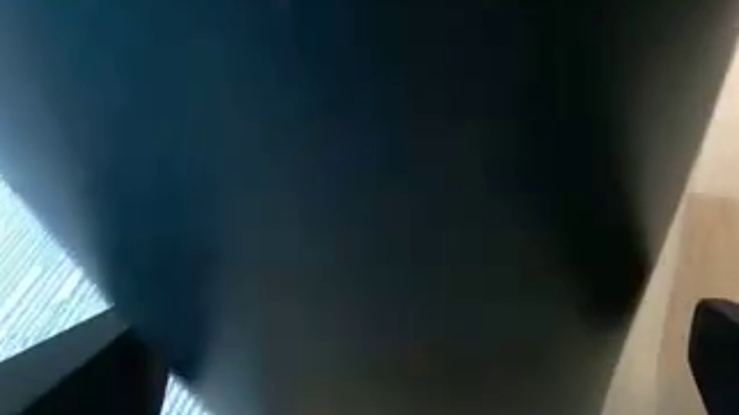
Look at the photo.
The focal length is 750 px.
Relative to the camera, is the spot at pixel 83,354 farther off than the spot at pixel 664,28? True or false?

true

For the log: distance between the spot at pixel 664,28 and the spot at pixel 83,354?

2.7 inches

Distance of the spot at pixel 687,248 relative to the spot at pixel 150,381?

5.1 inches

